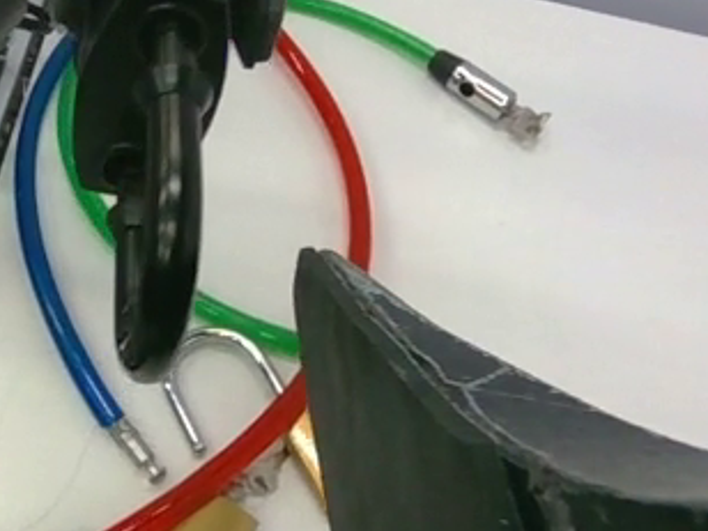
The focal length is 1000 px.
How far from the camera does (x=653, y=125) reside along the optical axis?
0.721m

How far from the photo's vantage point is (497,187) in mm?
638

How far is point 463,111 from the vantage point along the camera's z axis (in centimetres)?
67.2

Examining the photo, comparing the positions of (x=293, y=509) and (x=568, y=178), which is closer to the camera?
(x=293, y=509)

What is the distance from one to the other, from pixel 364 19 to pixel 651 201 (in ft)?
0.697

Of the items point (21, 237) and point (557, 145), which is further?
point (557, 145)

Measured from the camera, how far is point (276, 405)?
18.75 inches

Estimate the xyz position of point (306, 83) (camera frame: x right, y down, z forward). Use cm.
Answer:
(-3.0, -11.4, 62.6)

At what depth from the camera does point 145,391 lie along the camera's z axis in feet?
1.576

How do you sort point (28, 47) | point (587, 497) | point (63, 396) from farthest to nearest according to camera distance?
point (28, 47) → point (63, 396) → point (587, 497)

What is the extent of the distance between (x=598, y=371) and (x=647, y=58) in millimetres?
287

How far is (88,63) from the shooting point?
0.165 meters

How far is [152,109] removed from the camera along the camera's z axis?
0.488 ft

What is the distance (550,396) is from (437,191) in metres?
0.526

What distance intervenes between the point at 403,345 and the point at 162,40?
2.96 inches

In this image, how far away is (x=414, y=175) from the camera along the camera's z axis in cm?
62.2

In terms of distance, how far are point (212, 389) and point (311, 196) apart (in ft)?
0.471

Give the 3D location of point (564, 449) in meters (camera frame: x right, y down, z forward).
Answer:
(0.015, 0.014, 0.083)

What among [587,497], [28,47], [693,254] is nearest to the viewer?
[587,497]

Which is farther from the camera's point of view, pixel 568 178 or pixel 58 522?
pixel 568 178

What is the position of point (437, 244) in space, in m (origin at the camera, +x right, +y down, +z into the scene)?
(0.044, -0.013, 0.596)

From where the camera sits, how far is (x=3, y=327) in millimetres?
472
